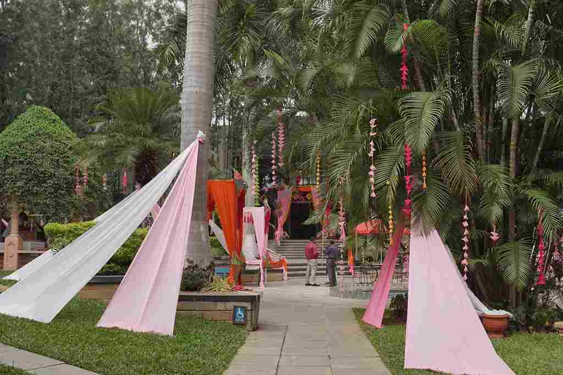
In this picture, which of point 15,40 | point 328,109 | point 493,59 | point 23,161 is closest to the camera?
point 493,59

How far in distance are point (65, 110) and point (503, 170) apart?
23732 millimetres

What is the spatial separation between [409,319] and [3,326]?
17.3ft

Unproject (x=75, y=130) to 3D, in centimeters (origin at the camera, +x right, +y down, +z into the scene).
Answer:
(-1000, -278, 2833)

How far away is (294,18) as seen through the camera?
1382cm

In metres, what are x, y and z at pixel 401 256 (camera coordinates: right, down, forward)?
(2.73, 1.58, 13.35)

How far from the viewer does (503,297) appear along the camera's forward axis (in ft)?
34.1

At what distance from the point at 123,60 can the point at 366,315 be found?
74.3 ft

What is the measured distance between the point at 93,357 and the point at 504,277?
6.26m

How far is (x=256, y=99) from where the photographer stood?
13.8 metres

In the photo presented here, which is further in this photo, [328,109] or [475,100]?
[328,109]

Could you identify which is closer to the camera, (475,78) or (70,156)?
(475,78)

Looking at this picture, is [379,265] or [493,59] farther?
[379,265]

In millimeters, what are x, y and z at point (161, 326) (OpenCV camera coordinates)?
(-1692, 1963, 8234)

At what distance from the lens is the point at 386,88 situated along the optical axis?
10.7 metres

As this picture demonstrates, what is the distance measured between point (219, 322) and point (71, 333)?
2628mm

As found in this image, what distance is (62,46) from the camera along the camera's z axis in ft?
92.2

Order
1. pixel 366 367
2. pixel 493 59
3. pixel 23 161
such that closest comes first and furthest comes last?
1. pixel 366 367
2. pixel 493 59
3. pixel 23 161

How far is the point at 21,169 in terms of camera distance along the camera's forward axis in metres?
19.7

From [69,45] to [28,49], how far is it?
2014mm

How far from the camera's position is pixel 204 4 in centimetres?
1105

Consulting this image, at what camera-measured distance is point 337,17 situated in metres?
10.9

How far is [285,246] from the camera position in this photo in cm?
3162
